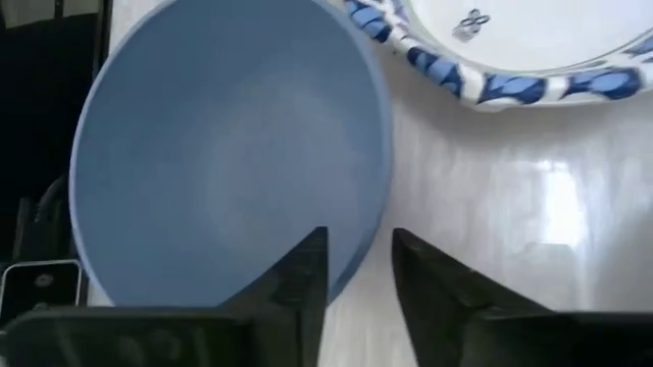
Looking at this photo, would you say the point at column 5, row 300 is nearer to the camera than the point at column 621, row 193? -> nope
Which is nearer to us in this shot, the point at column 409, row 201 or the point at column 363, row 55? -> the point at column 363, row 55
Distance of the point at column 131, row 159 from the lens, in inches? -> around 7.1in
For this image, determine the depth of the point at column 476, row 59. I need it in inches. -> around 7.0in
